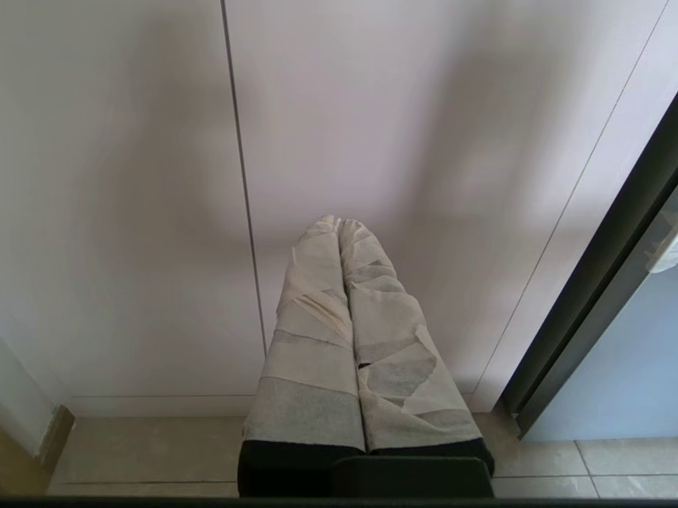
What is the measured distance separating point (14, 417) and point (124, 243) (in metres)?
0.471

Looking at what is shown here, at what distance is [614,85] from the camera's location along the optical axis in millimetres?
560

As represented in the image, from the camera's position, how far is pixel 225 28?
464mm

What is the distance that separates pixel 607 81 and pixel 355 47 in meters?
0.296

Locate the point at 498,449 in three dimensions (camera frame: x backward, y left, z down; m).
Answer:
(-1.060, -0.355, 0.439)

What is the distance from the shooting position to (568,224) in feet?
2.333

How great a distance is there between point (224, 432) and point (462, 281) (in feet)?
2.153

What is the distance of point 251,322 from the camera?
81.4cm

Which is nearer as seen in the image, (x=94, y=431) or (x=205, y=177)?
(x=205, y=177)

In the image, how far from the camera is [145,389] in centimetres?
95.4

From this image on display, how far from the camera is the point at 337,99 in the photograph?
53.3 centimetres

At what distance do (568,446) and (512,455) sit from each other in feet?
0.435

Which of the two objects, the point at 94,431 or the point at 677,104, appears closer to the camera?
the point at 677,104

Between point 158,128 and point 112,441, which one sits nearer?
point 158,128

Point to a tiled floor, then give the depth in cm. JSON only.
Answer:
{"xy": [155, 451], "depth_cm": 101.1}

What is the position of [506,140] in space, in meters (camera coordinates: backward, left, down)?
(-0.596, -0.206, -0.142)

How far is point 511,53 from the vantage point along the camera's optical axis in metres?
0.519

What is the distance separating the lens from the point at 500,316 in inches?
33.78
